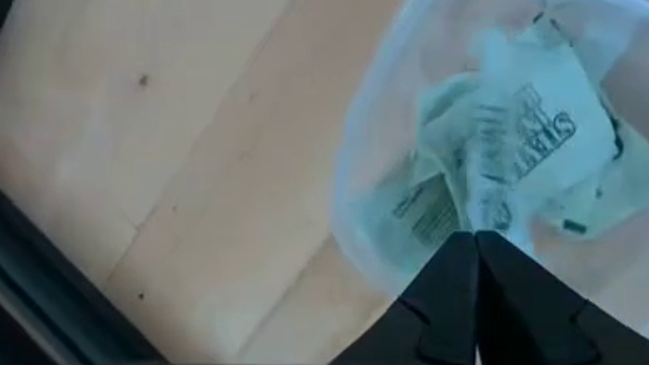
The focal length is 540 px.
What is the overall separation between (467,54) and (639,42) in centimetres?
5.1

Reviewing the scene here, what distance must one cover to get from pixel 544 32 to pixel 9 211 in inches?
9.74

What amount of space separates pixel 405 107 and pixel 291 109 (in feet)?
0.153

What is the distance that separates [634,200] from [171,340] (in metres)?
0.200

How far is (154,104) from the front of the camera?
22.6cm

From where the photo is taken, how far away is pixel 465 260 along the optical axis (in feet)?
0.288

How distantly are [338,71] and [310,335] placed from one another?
0.344 ft

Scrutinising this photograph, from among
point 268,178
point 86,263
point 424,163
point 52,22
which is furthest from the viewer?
point 86,263

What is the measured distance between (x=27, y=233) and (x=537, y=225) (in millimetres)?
226

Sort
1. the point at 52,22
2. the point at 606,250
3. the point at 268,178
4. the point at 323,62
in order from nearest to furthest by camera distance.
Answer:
the point at 606,250 → the point at 323,62 → the point at 268,178 → the point at 52,22

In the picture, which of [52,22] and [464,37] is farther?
[52,22]

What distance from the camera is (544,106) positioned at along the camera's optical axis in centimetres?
14.3

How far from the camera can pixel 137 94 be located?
0.750ft

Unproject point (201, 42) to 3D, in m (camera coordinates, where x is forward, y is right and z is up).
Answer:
(0.210, -0.045, 0.053)

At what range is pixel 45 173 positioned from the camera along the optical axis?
0.262 metres

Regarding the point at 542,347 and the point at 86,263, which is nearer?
the point at 542,347

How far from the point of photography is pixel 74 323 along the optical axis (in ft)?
0.827

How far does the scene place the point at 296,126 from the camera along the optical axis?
20.1 centimetres

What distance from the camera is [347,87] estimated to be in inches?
7.43

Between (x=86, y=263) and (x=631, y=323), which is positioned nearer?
(x=631, y=323)

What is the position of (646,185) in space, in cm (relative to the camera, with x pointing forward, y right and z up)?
(14.6, 9.4, -0.1)

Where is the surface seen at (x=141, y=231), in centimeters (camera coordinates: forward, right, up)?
(24.6, -7.7, -2.1)

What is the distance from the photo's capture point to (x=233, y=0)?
20.0 centimetres
